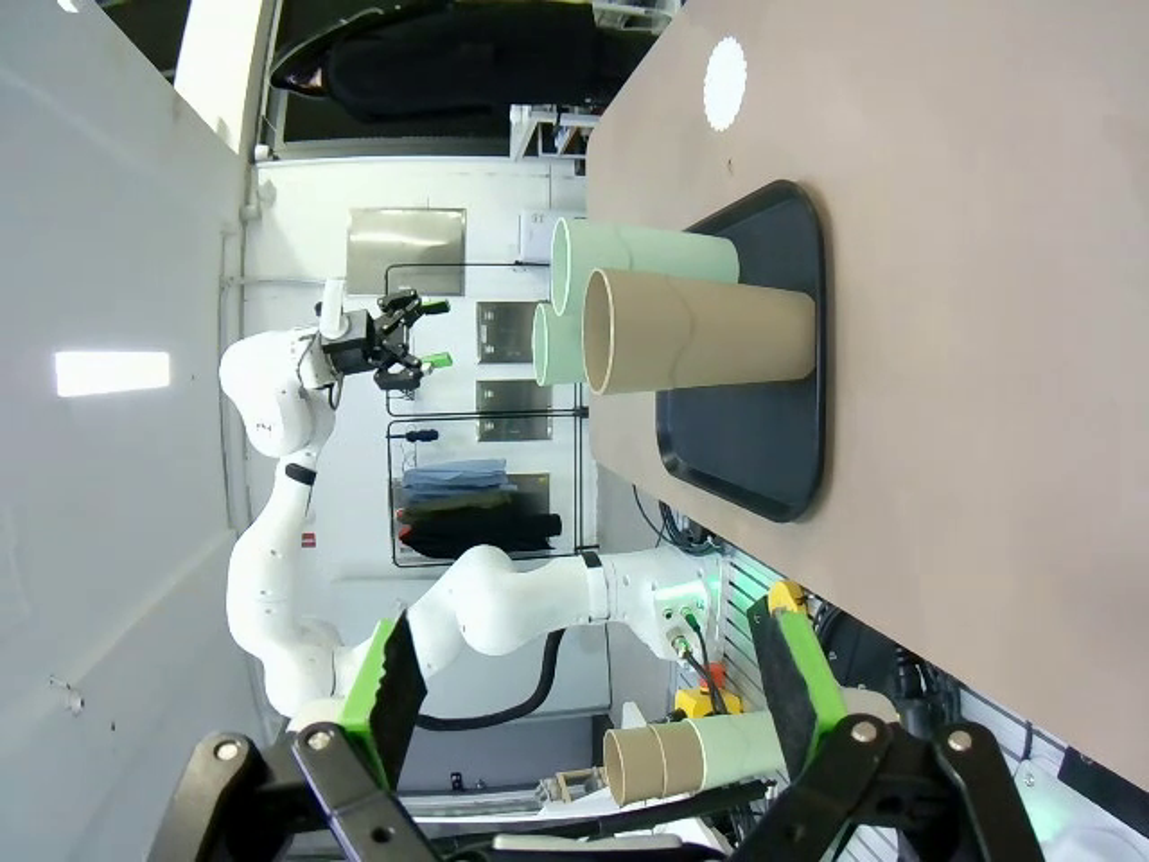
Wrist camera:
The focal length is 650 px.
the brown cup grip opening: 71 mm
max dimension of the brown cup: 169 mm
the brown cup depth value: 411 mm
